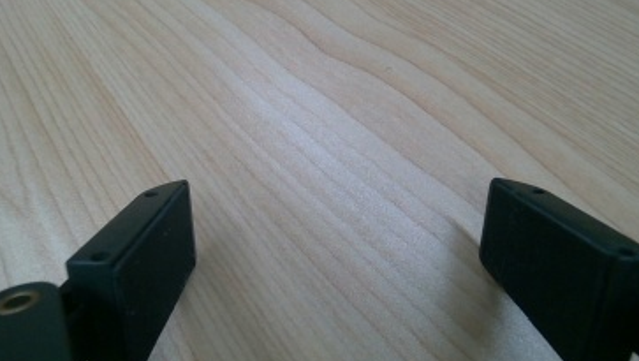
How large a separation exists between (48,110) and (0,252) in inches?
1.93

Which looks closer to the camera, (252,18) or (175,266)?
(175,266)

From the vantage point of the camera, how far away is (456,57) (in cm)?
14.0

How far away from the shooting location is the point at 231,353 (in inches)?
3.59

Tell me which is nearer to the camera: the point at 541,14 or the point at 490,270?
the point at 490,270

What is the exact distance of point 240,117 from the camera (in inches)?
4.88

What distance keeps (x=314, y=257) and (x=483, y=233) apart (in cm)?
4.4

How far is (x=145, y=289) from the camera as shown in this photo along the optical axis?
0.064 meters

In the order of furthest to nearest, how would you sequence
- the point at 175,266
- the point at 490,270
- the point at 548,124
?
the point at 548,124, the point at 490,270, the point at 175,266

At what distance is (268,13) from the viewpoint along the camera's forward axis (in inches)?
5.84

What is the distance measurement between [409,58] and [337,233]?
73 millimetres

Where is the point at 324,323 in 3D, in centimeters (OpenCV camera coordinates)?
(0.1, 3.5, 9.5)

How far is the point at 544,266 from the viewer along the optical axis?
7.3 centimetres

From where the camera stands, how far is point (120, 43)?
13.8 centimetres

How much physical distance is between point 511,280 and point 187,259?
0.074 m

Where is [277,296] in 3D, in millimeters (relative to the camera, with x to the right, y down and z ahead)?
(-11, 30, 98)

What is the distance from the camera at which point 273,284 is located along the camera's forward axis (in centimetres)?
9.9

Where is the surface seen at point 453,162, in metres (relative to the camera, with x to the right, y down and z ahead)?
(0.041, -0.005, 0.119)

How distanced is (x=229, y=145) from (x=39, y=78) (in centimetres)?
7.5

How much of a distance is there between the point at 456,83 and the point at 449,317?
3.10 inches

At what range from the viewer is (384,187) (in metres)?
0.114

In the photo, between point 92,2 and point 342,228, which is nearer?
point 342,228

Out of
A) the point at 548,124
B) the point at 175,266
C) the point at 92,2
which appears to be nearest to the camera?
the point at 175,266
